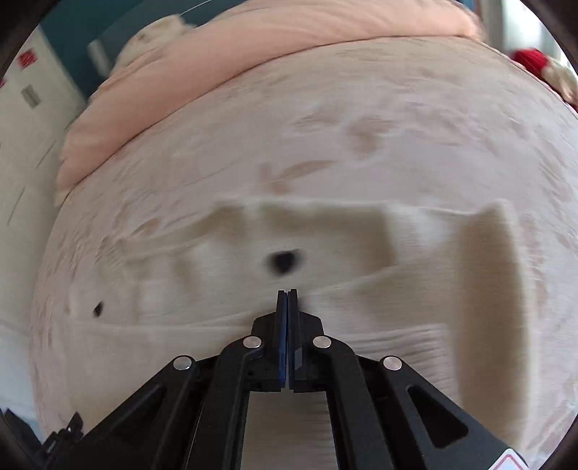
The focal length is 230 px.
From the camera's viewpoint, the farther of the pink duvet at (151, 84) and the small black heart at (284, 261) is the pink duvet.
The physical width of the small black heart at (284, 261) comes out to 2.1 cm.
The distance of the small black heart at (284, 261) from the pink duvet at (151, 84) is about 51.1 cm.
